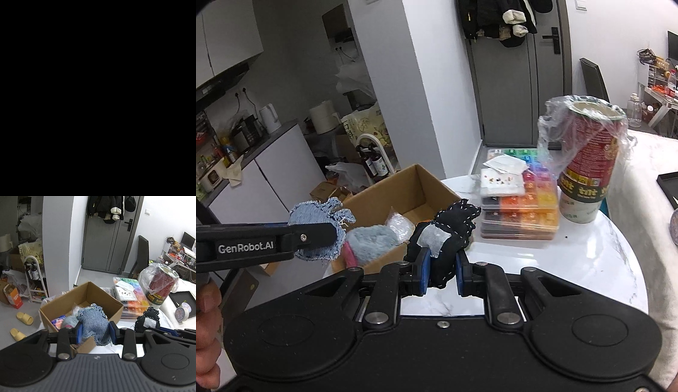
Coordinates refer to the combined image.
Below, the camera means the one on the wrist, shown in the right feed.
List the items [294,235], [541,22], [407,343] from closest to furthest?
[407,343], [294,235], [541,22]

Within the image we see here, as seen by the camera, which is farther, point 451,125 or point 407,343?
point 451,125

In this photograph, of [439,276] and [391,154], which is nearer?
[439,276]

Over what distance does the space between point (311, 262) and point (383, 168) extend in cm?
87.6

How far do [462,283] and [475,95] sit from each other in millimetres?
1872

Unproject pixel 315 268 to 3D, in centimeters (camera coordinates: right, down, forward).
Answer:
(-87.1, 47.5, 130.4)

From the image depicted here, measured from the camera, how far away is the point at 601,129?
236 mm

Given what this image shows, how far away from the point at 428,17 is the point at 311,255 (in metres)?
1.139

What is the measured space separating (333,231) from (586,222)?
0.399 meters

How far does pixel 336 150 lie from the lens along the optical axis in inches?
68.85

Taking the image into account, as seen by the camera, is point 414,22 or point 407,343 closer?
point 407,343

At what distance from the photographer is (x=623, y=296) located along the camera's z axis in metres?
0.235

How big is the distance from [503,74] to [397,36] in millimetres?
1082

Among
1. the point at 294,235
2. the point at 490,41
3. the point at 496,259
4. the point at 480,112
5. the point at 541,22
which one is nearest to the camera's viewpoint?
the point at 294,235

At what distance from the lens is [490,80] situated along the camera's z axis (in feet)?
5.234

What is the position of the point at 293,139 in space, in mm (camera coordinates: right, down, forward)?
(-1170, -465, 1430)

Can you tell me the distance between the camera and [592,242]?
0.323 metres

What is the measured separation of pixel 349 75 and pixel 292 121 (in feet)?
2.912

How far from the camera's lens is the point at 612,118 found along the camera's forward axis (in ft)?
0.747

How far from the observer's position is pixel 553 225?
32.5 centimetres

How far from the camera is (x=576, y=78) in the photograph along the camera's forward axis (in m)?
1.310

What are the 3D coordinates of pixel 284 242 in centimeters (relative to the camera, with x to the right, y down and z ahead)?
(-9.0, 2.4, 10.2)

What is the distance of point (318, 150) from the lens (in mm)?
1782
